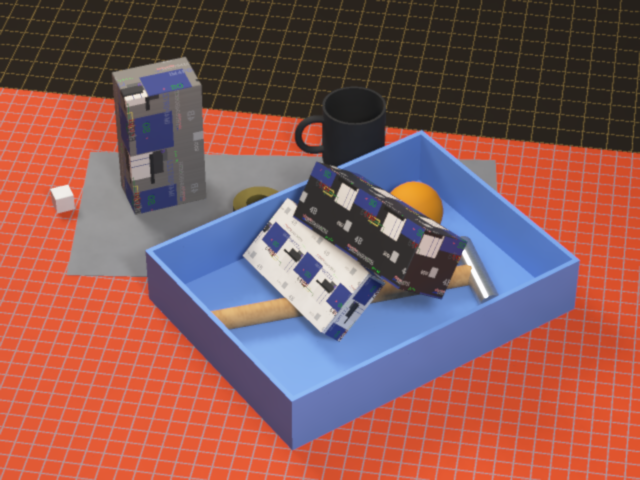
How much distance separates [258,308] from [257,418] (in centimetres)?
15.2

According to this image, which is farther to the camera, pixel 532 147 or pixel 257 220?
pixel 532 147

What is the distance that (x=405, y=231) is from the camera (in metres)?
2.202

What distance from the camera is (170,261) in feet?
7.671

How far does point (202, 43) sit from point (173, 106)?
191.0 cm

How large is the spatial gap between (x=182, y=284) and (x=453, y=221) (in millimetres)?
383

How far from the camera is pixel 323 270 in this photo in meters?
2.296

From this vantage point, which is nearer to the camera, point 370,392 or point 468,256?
point 370,392

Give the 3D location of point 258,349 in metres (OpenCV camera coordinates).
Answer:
(-0.070, 0.125, 2.289)

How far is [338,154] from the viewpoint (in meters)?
2.518

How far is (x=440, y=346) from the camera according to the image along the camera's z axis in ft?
7.314

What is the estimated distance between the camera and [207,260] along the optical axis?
7.793 ft

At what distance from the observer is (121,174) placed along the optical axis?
2500 mm

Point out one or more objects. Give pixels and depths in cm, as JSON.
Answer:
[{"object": "block", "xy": [62, 199], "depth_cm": 246.9}]

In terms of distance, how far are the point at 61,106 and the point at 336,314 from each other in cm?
58.7

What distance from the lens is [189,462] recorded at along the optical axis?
2.160 metres

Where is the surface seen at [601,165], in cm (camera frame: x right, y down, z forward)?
(35.9, -9.5, 255.5)

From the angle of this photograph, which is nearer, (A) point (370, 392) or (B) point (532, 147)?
(A) point (370, 392)
